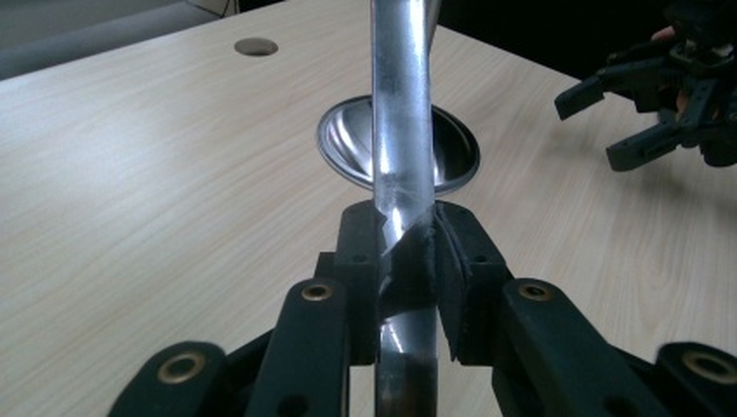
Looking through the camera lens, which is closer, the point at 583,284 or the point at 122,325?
the point at 122,325

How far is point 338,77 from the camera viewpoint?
409 millimetres

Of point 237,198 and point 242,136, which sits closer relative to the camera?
point 237,198

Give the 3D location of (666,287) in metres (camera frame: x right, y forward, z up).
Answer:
(0.215, 0.270, -0.057)

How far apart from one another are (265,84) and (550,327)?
1.231 feet

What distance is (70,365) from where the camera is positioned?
0.183 meters

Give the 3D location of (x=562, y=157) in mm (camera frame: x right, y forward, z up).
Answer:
(186, 362, 50)

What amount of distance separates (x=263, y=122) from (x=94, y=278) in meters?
0.180

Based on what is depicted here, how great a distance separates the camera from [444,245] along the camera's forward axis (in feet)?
0.290

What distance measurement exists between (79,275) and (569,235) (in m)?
0.331

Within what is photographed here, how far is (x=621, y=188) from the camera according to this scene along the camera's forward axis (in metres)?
0.342

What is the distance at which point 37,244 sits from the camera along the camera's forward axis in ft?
0.734

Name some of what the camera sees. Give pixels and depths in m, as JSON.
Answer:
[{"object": "ladle handle", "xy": [400, 131], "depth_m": 0.105}]

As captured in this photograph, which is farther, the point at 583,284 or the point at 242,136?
the point at 242,136

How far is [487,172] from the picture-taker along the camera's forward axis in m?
0.329

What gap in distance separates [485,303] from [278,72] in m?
0.382

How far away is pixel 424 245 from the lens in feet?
0.309

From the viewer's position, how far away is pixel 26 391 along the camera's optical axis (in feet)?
0.570
